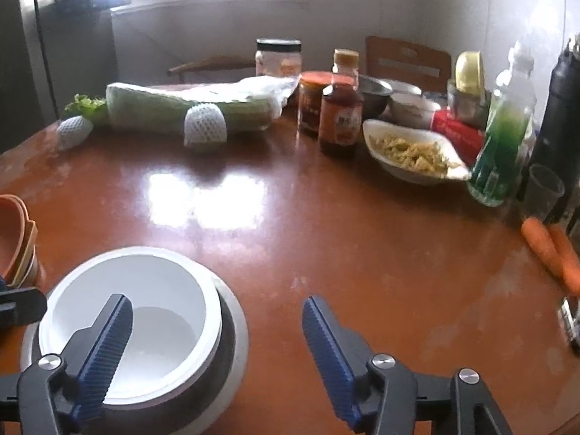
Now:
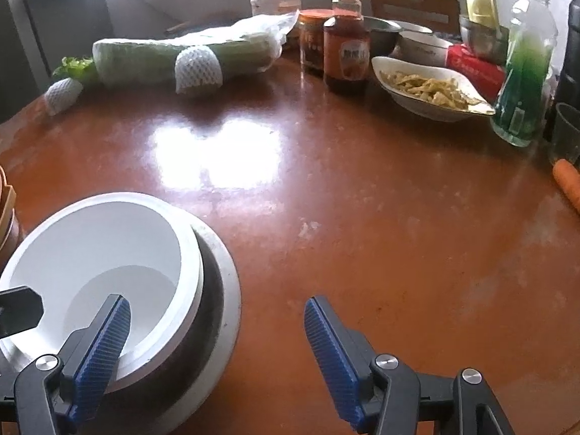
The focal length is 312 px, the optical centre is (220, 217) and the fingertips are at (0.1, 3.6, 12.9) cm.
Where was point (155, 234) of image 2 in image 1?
[180, 284]
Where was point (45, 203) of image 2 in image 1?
[60, 240]
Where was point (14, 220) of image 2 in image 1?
[35, 255]
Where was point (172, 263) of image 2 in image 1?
[195, 311]
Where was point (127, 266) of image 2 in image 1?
[151, 307]
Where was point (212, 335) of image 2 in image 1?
[225, 369]
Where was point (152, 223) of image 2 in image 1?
[179, 275]
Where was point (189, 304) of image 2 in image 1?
[211, 346]
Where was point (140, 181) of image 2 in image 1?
[152, 229]
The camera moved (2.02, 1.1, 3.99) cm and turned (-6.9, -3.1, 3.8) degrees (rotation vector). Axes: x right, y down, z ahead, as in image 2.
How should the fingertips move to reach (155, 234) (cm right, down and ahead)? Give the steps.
Match in image 1: (180, 284)
Lens distortion: small
Without the rotation = (180, 284) rotated by (6.9, 3.1, -3.8) degrees = (201, 247)
Disparity in x = 201 - 155 = 46 px
Pixels from centre = 201 - 220 = -19 px
Depth = (focal length · move right - pixels from centre · move ahead) / disparity = (312 · 2.02 - (-19) · 3.99) / 46 = (630.24 - (-75.81)) / 46 = 706.05 / 46 = 15.3 cm
Right of the camera = (x - centre x) · depth / focal length = (155 - 220) · 15.3 / 312 = -3.2 cm
Down from the camera = (y - centre y) · depth / focal length = (234 - 217) · 15.3 / 312 = 0.8 cm
Offset = (right, down, depth) - fingertips = (-3.2, 0.8, 15.3) - (0.1, 3.6, 12.9) = (-3.3, -2.8, 2.4) cm
Would closing now pinch that exact spot? no
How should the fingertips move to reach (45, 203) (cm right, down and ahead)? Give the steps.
Match in image 1: (60, 240)
Lens distortion: too large to triangulate
Depth by eye ≈ 27.9 cm
Right of the camera ≈ -17.7 cm
Down from the camera ≈ -1.4 cm
Offset = (right, down, depth) - fingertips = (-17.7, -1.4, 27.9) - (0.1, 3.6, 12.9) = (-17.8, -5.0, 15.0) cm
Would closing now pinch that exact spot? no
